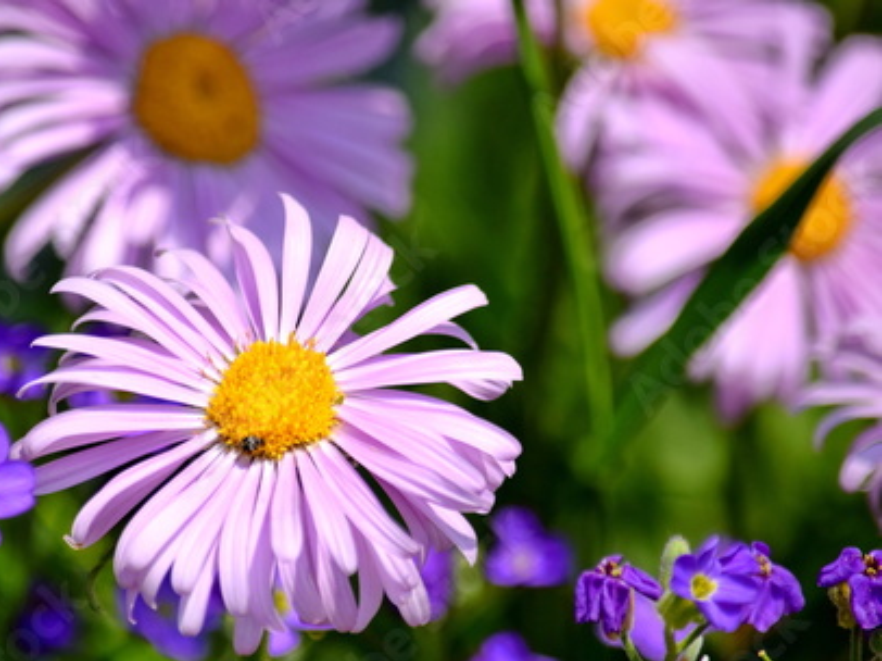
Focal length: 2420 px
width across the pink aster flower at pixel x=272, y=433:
0.049 meters
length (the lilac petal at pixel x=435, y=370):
0.019 meters
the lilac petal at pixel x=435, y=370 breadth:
0.003 meters
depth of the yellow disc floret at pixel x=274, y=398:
0.250 meters
